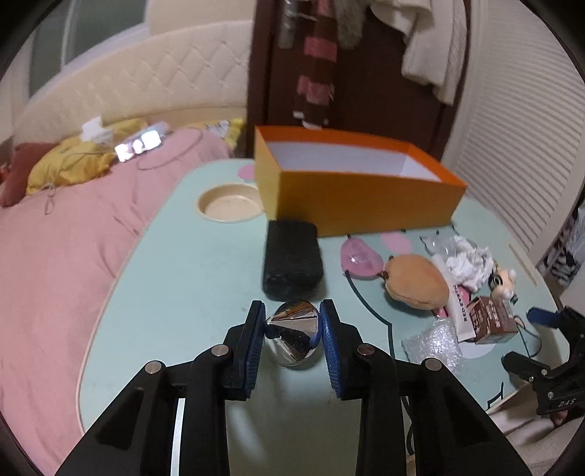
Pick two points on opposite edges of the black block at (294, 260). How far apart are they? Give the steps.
Real size ≈ 3.8 cm
Edge pixels: (263, 258), (322, 263)
Size in pixels = √((322 - 263)² + (263 - 258)²) = 59 px
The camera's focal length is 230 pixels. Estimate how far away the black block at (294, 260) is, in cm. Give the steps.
Depth = focal length × real size / size in pixels = 230 × 3.8 / 59 = 14.8 cm
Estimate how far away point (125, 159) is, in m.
0.541
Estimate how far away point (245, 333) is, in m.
0.079
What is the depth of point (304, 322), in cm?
9.8
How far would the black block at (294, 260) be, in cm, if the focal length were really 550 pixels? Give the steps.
Depth = focal length × real size / size in pixels = 550 × 3.8 / 59 = 35.4 cm
